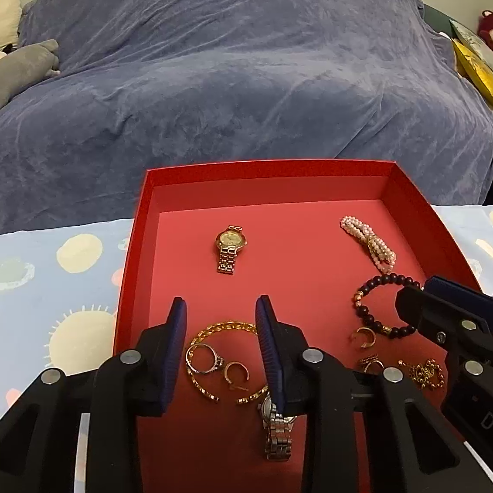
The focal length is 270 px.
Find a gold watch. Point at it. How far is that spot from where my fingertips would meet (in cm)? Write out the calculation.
Where the fingertips would meet: at (221, 309), depth: about 13.1 cm
Gold watch: at (230, 247), depth: about 20.1 cm
Ahead = object depth - fingertip depth = 20.1 - 13.1 = 7.0 cm
Right of the fingertips: about 0.7 cm
Down from the fingertips: about -2.9 cm
Distance = sqrt(ahead^2 + right^2 + down^2) = sqrt(7.0^2 + 0.7^2 + (-2.9)^2) = 7.6 cm
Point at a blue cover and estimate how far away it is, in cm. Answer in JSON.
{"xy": [221, 77], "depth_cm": 57.5}
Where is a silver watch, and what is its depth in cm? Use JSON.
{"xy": [277, 430], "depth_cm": 10.9}
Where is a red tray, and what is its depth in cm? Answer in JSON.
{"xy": [413, 203], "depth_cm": 20.3}
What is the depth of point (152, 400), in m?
0.07
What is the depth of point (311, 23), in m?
0.73
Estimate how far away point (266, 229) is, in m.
0.23
